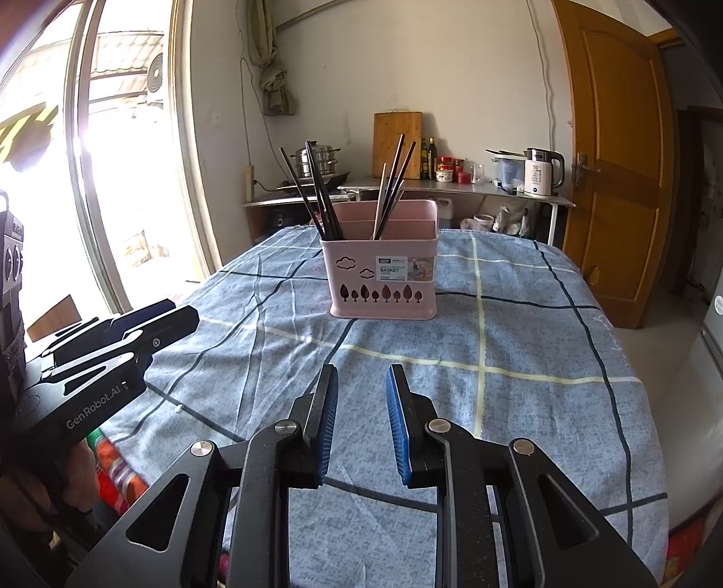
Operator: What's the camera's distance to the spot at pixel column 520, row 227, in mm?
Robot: 1395 millimetres
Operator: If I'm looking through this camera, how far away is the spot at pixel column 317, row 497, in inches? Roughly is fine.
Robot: 7 inches
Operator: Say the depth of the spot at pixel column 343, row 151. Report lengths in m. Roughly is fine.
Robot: 1.67 metres
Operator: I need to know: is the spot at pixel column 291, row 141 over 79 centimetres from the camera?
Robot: yes
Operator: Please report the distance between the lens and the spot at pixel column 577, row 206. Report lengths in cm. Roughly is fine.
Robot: 103 centimetres
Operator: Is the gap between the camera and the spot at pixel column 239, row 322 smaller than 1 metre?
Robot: yes
